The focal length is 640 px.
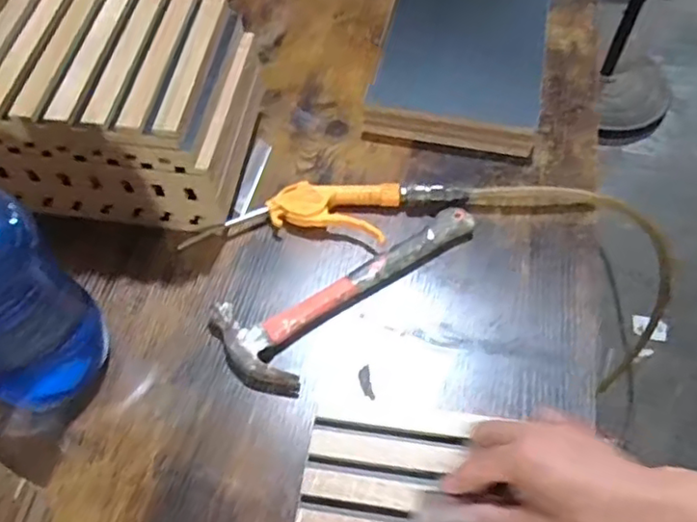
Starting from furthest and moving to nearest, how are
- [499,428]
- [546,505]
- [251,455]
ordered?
[251,455] > [499,428] > [546,505]

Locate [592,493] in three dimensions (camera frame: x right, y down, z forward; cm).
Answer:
(15.2, 14.5, 40.2)

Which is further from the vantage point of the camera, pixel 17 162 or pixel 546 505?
pixel 17 162

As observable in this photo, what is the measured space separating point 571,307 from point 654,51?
6.075 ft

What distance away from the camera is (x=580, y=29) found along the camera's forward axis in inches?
32.17

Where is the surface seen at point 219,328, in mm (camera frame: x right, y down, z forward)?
(-117, 61, 573)

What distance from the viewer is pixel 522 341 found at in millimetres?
579

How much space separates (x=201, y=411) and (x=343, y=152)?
0.32m

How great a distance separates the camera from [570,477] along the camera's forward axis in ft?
1.34

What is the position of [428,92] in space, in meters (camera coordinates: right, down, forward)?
(0.141, -0.298, 1.135)

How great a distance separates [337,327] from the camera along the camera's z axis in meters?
0.59

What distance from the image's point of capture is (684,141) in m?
1.92

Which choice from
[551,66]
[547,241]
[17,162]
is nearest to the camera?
[17,162]

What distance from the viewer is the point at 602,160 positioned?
5.998ft

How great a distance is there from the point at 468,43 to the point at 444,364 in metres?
0.68

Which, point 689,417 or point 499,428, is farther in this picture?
point 689,417

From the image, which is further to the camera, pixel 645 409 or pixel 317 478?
pixel 645 409

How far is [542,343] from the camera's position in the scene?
583 mm

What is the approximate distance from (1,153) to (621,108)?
1842 millimetres

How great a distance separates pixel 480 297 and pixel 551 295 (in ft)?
0.23

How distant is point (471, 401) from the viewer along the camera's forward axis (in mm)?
551

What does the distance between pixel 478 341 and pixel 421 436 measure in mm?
111

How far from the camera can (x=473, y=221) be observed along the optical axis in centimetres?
63.5
